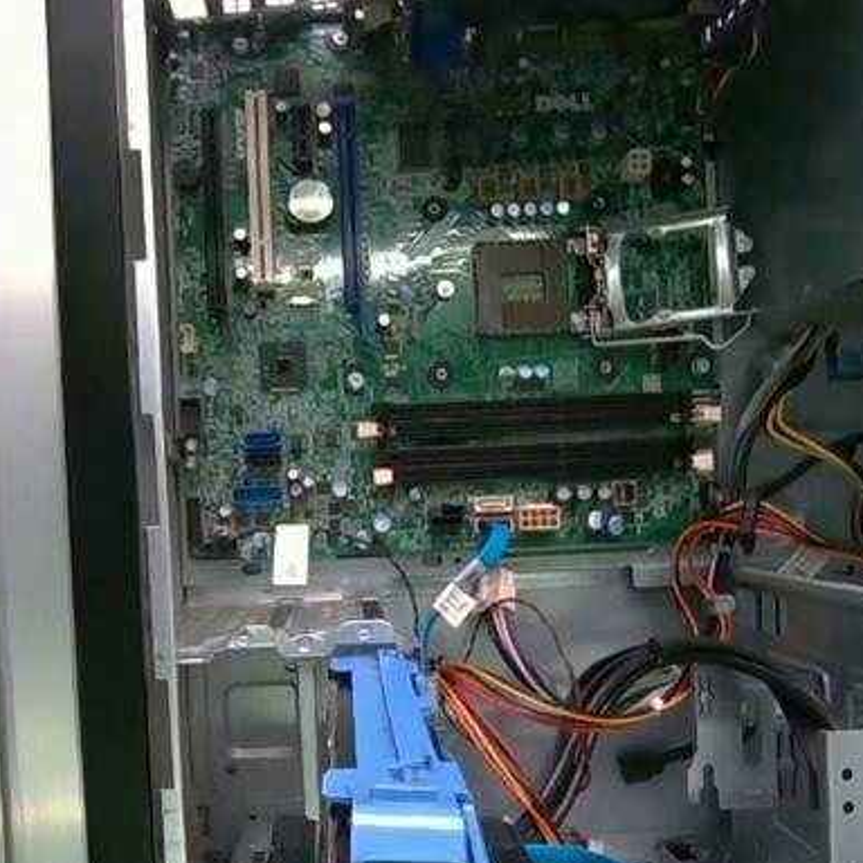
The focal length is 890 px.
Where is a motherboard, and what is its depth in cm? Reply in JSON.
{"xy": [401, 383], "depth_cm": 40.5}
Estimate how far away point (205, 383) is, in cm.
40.3
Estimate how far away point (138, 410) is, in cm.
25.2
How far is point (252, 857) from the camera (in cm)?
39.8
